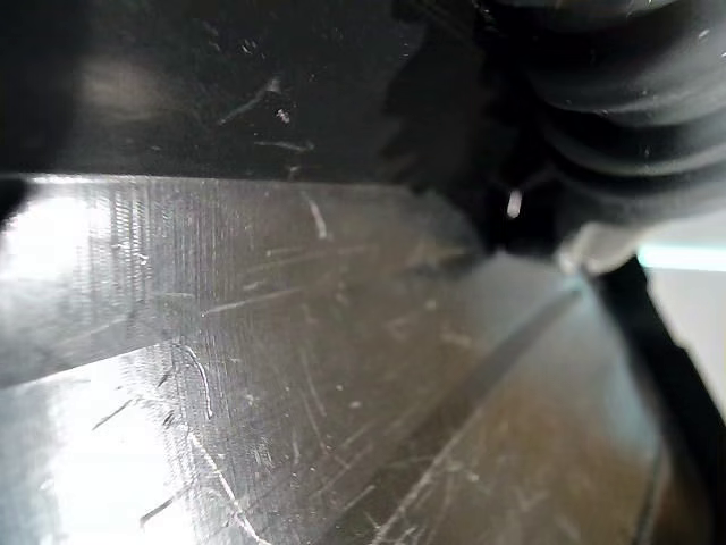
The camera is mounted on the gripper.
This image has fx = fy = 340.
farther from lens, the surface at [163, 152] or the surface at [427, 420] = The surface at [427, 420]
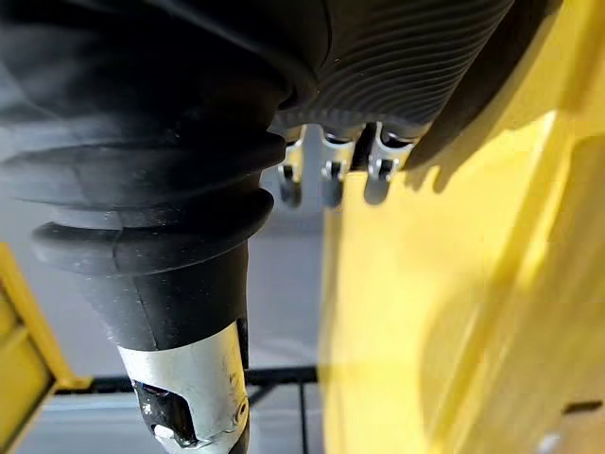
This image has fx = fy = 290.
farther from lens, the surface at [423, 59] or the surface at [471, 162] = The surface at [471, 162]
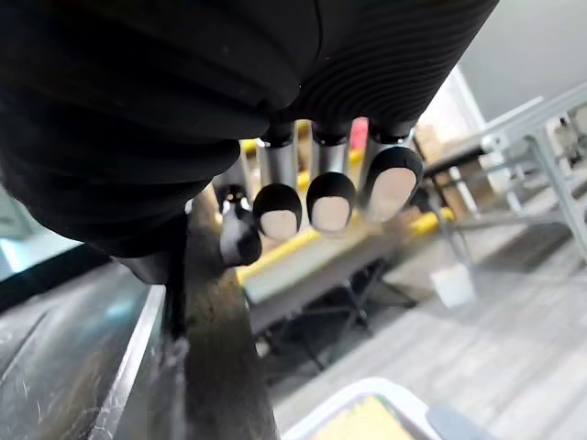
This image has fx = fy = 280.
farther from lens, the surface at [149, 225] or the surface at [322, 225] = The surface at [322, 225]
